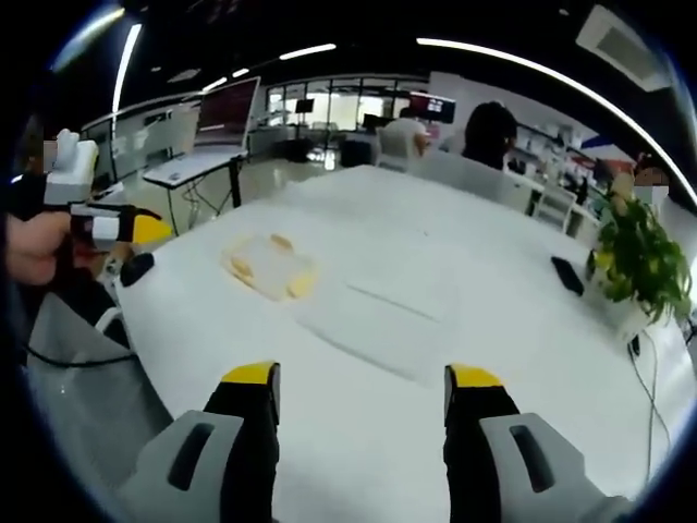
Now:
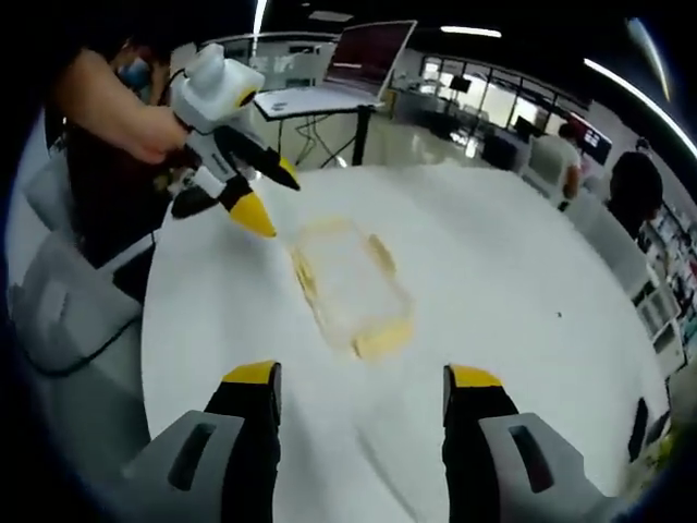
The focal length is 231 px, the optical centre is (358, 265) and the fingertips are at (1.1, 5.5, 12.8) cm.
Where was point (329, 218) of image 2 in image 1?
[239, 239]
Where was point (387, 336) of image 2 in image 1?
[305, 282]
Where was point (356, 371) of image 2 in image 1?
[295, 305]
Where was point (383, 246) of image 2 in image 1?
[281, 235]
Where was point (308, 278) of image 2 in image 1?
[244, 269]
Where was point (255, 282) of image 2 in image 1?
[208, 289]
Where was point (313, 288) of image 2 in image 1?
[249, 273]
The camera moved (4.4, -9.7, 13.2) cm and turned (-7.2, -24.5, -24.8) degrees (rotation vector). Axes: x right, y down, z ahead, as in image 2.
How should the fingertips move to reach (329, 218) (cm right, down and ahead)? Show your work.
Same point in image 1: (239, 239)
Lens distortion: too large to triangulate
Estimated depth ~ 35.1 cm
Right of the camera = (x - centre x) * depth / focal length = (329 - 358) * 35.1 / 231 = -4.4 cm
Down from the camera = (y - centre y) * depth / focal length = (218 - 265) * 35.1 / 231 = -7.1 cm
Offset = (right, down, depth) - fingertips = (-4.4, -7.1, 35.1) - (1.1, 5.5, 12.8) = (-5.5, -12.6, 22.3) cm
If I closed now, would that point be between the fingertips? no
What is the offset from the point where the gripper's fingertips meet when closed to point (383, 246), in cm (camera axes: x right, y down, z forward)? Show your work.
Same point in image 1: (281, 235)
Lens distortion: too large to triangulate
Estimated depth ~ 27.2 cm
Right of the camera = (x - centre x) * depth / focal length = (383 - 358) * 27.2 / 231 = 2.9 cm
Down from the camera = (y - centre y) * depth / focal length = (246 - 265) * 27.2 / 231 = -2.2 cm
Offset = (right, down, depth) - fingertips = (2.9, -2.2, 27.2) - (1.1, 5.5, 12.8) = (1.8, -7.7, 14.4) cm
If I closed now, would that point be between the fingertips? no
